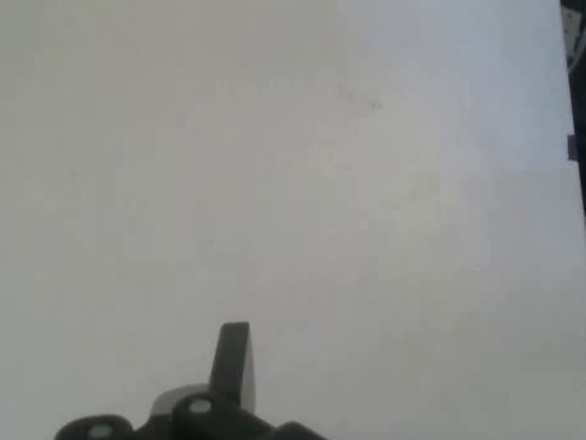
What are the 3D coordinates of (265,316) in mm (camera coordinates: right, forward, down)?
(-13, 354, 45)

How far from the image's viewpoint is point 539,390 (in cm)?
36.9

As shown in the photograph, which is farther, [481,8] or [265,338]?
[481,8]

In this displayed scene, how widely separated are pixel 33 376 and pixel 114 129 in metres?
0.117

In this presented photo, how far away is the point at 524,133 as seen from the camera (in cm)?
38.8

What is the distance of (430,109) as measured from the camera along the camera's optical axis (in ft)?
1.256

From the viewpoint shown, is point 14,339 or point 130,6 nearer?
point 14,339

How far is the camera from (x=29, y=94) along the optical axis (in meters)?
0.355

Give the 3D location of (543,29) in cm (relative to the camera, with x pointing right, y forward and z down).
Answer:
(12.9, 39.9, -9.9)

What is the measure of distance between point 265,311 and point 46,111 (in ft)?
0.453

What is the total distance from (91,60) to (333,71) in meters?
0.117

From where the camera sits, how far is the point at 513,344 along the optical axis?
37.0 centimetres

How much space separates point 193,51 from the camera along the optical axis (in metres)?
0.370

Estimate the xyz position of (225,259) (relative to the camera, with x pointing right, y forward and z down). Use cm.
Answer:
(-3.1, 35.6, 1.9)

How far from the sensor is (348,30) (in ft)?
1.258

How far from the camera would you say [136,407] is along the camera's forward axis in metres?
0.339

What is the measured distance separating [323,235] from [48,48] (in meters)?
0.157

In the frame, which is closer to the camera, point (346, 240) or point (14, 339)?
point (14, 339)

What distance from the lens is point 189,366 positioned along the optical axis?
0.346 meters

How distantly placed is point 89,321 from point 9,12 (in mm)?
151
